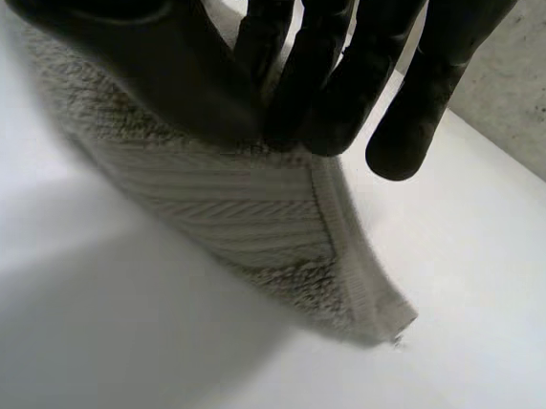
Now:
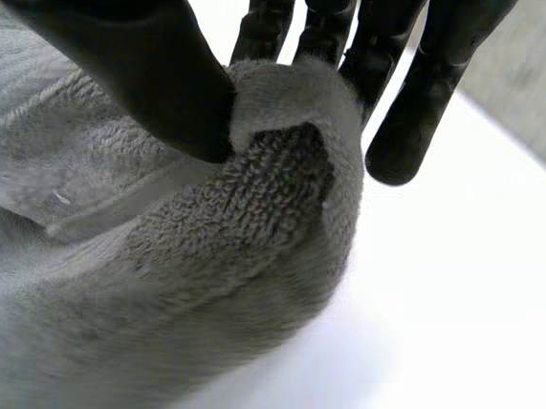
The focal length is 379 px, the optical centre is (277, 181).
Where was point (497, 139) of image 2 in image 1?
[520, 173]
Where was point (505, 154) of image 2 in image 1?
[531, 187]
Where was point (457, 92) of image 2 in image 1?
[473, 128]
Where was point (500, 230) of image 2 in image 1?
out of view
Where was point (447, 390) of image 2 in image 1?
out of view
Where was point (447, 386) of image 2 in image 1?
out of view
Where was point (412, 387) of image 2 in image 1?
out of view
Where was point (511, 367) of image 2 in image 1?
out of view
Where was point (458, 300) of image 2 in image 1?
out of view
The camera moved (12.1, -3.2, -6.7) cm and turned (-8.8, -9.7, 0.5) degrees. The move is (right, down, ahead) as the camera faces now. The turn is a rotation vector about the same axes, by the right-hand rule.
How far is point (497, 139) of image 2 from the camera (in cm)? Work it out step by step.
Same point in image 1: (520, 173)
Lens distortion: small
With the camera's turn undone = (520, 173) rotated by (8.8, 9.7, -0.5) degrees = (628, 106)
Disparity in x = 628 - 497 = 131 px
Pixels from centre = 628 - 277 = 351 px
Depth = (focal length * move right - pixels from centre * move ahead) / disparity = (379 * 12.1 - 351 * (-6.7)) / 131 = (4585.9 - (-2351.7)) / 131 = 6937.6 / 131 = 53.0 cm
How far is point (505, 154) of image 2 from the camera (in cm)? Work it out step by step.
Same point in image 1: (531, 187)
Lens distortion: small
With the camera's turn undone = (531, 187) rotated by (8.8, 9.7, -0.5) degrees = (640, 122)
Disparity in x = 640 - 505 = 135 px
Pixels from centre = 640 - 277 = 363 px
Depth = (focal length * move right - pixels from centre * move ahead) / disparity = (379 * 12.1 - 363 * (-6.7)) / 135 = (4585.9 - (-2432.1)) / 135 = 7018 / 135 = 52.0 cm
